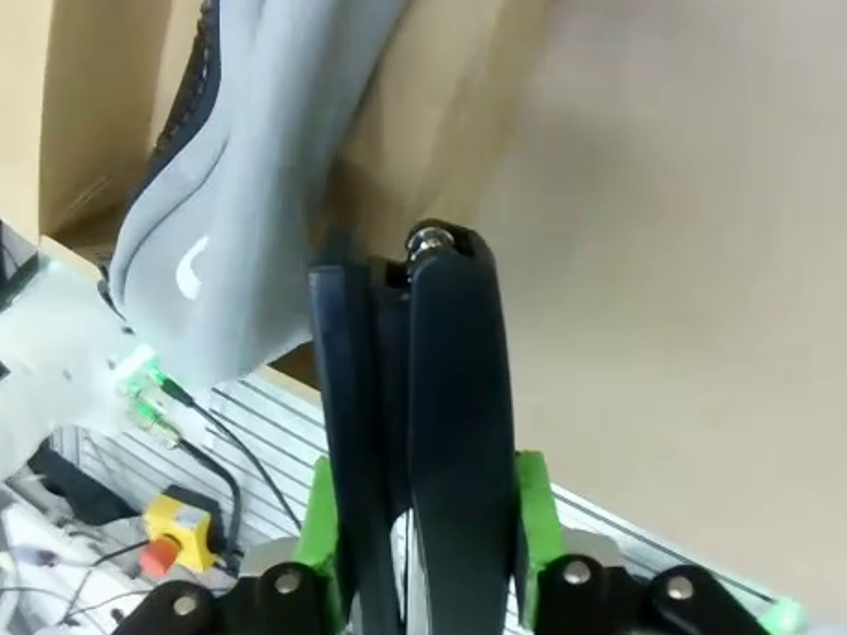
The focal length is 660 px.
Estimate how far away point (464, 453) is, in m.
0.122
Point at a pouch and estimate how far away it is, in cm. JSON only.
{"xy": [285, 111], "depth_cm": 20.2}
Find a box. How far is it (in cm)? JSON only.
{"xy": [0, 39], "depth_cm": 26.1}
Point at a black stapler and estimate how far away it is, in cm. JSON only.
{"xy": [443, 368], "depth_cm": 11.7}
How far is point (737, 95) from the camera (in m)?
0.237
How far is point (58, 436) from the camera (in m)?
0.807
